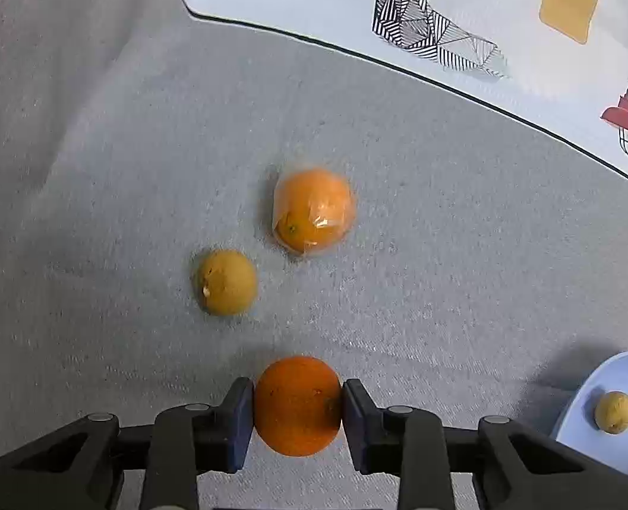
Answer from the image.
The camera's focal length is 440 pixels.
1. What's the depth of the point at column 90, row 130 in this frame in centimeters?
22 centimeters.
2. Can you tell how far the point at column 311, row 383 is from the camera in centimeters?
14 centimeters.
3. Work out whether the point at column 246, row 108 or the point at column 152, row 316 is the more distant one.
The point at column 246, row 108.
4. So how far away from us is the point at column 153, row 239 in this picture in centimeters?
20 centimeters.
